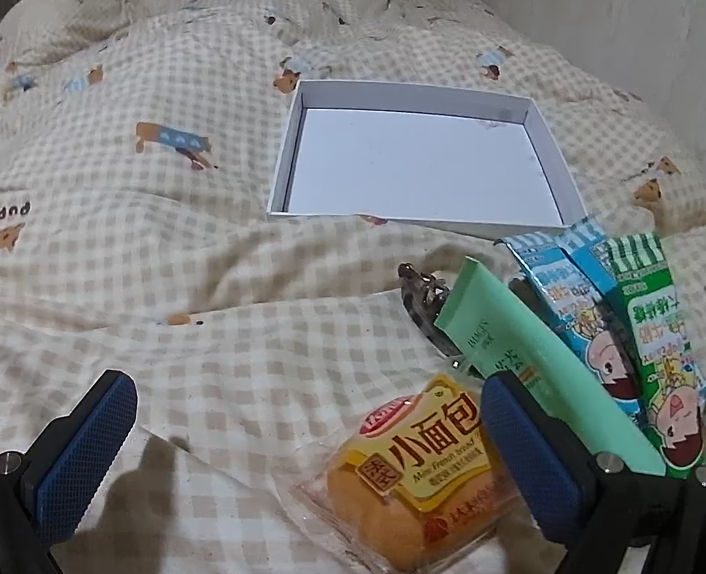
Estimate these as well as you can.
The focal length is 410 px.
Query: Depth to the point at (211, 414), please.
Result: Maybe 140 millimetres.
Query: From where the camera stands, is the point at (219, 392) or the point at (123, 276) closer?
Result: The point at (219, 392), I think.
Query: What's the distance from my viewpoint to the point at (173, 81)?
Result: 345 millimetres, roughly.
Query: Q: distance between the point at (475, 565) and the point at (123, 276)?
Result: Just about 230 millimetres.
